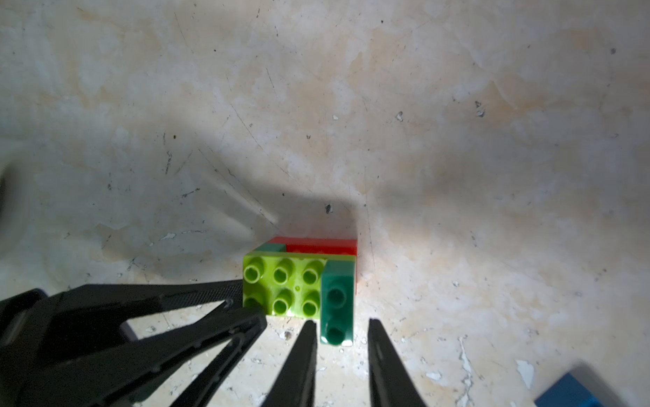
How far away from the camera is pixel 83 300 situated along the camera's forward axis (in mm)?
113

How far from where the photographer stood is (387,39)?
0.528 feet

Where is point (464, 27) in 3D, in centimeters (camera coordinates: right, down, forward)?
(9.5, -11.1, 15.4)

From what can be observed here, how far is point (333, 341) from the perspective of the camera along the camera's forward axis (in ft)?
0.345

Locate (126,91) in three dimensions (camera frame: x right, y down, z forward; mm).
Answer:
(-155, -83, 191)

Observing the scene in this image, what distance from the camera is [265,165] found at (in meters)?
0.178

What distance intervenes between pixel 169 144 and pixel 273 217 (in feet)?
0.323

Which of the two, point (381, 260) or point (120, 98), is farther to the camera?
point (120, 98)

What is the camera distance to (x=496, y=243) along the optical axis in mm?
160

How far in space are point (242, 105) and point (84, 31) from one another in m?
0.142

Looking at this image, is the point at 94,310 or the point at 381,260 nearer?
the point at 94,310

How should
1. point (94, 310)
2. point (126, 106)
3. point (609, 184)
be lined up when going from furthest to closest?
point (126, 106) > point (609, 184) > point (94, 310)

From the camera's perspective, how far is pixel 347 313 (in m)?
0.105

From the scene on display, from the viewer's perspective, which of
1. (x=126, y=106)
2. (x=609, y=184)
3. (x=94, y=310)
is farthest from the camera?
(x=126, y=106)

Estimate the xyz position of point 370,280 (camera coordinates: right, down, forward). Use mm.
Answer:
(34, 52, 173)

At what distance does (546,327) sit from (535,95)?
14.9 centimetres

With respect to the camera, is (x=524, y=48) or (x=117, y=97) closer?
(x=524, y=48)

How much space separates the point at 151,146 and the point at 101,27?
3.75 inches

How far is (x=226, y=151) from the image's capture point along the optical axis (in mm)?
182

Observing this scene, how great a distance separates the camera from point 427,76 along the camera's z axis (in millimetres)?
159

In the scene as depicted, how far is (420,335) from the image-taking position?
17.1cm

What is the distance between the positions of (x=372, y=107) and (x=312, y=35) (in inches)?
2.57

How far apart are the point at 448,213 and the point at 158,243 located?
223 mm
